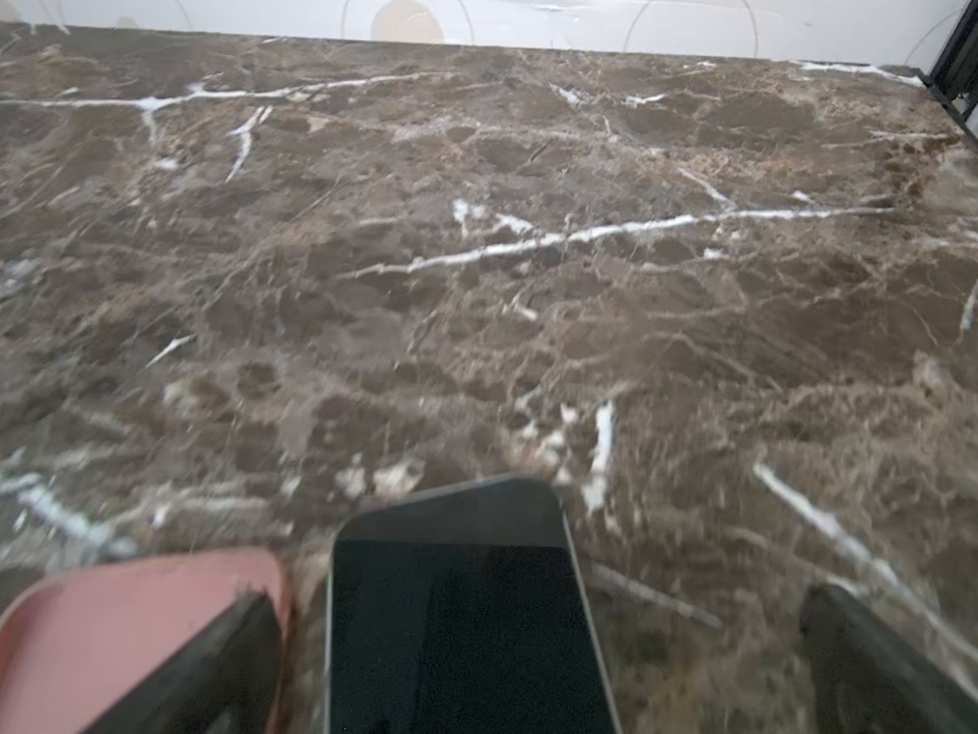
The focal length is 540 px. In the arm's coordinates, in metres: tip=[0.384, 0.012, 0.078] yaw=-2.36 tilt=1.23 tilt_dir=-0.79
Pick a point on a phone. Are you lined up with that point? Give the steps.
Phone: pixel (470, 701)
Spot straight below the gripper: (536, 697)
Offset right in the image ≈ -0.018 m
Offset up in the image ≈ -0.001 m
Image right, in the arm's axes = (cos(yaw), sin(yaw)) = (cos(-2.36), sin(-2.36)) = (-0.710, -0.704)
Image up, in the arm's axes = (-sin(yaw), cos(yaw)) = (0.704, -0.710)
Move = offset right × image right + offset up × image up = -0.018 × (-0.710, -0.704) + (-0.001) × (0.704, -0.710) = (0.012, 0.013) m
Goal = tip + move = (0.384, 0.012) + (0.012, 0.013) = (0.396, 0.025) m
Distance to move = √(0.012² + 0.013²) = 0.018 m
Lined up (within 0.02 m)? 0.018 < 0.02, so yes
